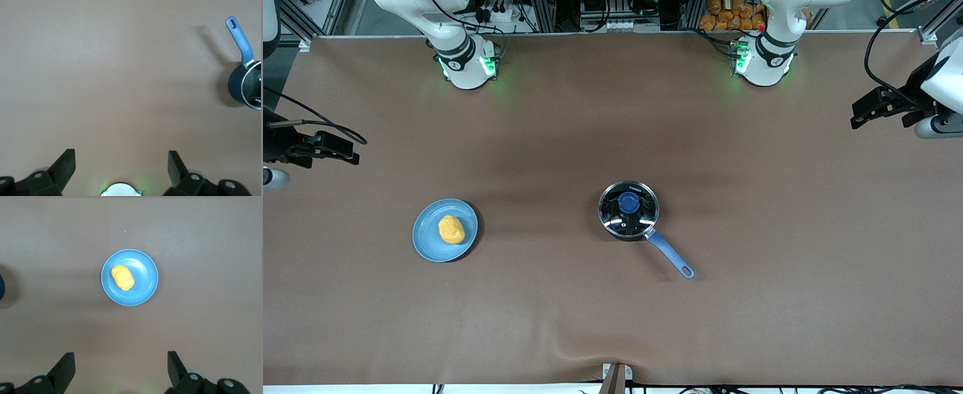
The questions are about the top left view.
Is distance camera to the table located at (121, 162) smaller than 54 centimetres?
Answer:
No
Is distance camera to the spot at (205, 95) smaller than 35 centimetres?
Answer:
No
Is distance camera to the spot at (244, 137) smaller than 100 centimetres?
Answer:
Yes
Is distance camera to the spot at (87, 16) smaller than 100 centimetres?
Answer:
Yes
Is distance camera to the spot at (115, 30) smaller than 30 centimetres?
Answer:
No
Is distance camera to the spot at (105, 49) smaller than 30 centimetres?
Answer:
No
